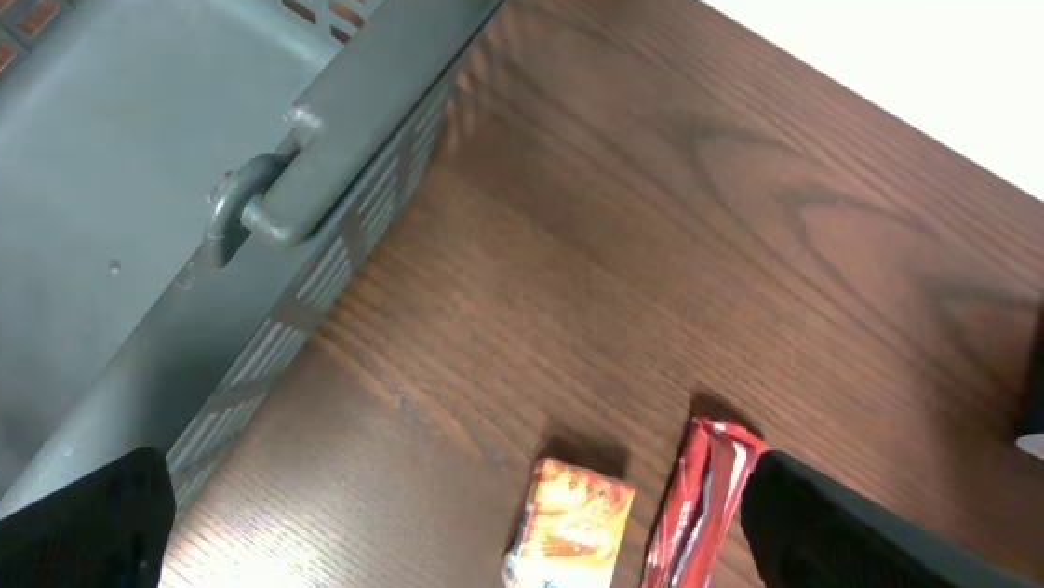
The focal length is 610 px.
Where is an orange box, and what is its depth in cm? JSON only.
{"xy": [557, 570], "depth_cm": 32.1}
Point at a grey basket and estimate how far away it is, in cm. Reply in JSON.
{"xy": [79, 332], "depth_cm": 35.3}
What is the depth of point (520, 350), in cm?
37.4
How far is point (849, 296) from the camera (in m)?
0.395
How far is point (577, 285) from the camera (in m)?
0.385
